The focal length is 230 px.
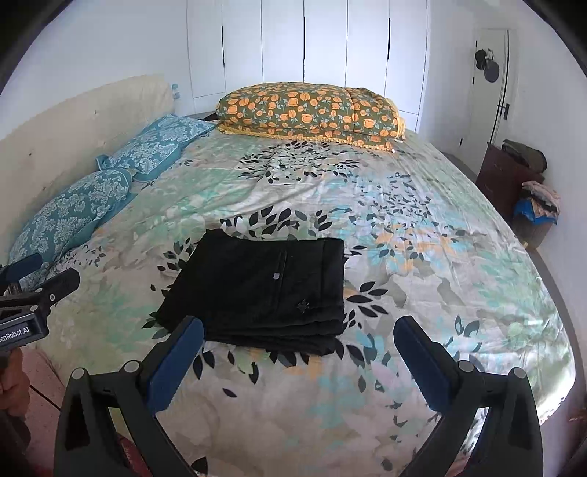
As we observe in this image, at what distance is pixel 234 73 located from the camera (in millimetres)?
1642

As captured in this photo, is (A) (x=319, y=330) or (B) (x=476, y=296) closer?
(A) (x=319, y=330)

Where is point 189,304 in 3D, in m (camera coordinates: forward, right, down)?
(0.328, -0.174, 0.084)

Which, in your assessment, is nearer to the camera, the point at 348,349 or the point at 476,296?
the point at 348,349

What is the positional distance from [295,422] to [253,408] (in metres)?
0.060

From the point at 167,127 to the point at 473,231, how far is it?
1529 mm

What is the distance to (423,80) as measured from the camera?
1.476 m

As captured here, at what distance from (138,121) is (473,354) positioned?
1781 millimetres

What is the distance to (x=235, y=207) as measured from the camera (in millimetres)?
614

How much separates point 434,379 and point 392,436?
253mm

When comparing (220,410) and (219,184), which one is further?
(219,184)

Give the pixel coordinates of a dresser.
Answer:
(508, 176)

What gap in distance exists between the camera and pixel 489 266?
425mm

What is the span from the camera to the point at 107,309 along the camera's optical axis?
0.354m

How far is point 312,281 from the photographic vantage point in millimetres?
354

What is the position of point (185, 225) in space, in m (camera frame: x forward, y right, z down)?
(0.567, -0.310, -0.076)

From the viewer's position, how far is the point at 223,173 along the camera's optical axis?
78.2cm

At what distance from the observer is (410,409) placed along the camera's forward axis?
23.3 centimetres
